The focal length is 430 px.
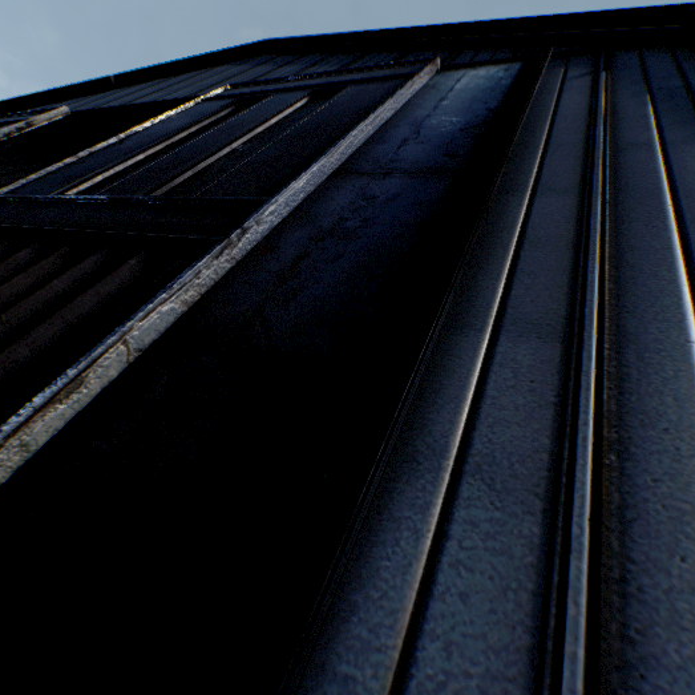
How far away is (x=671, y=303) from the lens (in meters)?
2.21

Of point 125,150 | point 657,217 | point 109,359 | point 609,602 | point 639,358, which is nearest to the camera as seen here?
point 609,602

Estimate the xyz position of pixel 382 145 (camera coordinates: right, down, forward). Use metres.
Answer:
(0.40, -2.35, 4.79)

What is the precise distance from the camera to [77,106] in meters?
12.6

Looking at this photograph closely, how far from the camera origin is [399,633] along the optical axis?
1396 mm

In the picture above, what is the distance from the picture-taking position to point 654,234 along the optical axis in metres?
2.66

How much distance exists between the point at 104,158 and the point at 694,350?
723cm

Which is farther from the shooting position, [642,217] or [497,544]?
[642,217]

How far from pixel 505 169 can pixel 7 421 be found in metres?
4.04

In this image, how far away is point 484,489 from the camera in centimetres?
168

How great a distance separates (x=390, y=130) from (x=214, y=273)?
331cm

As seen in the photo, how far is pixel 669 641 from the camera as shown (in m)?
1.27

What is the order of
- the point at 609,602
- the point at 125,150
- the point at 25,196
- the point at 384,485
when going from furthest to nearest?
1. the point at 125,150
2. the point at 25,196
3. the point at 384,485
4. the point at 609,602

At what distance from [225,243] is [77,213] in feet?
8.06

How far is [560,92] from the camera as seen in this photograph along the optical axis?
5130mm

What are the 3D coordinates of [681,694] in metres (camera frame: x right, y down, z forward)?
(0.88, 0.91, 1.18)

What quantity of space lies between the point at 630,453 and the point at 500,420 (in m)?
0.48

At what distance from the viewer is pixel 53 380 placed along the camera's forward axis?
2.42m

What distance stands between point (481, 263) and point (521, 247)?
0.31 m

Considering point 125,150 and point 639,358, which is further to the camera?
point 125,150

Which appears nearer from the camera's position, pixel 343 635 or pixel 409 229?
pixel 343 635

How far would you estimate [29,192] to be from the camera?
549 cm

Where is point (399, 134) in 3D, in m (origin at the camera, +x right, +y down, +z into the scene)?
(0.63, -2.57, 4.96)
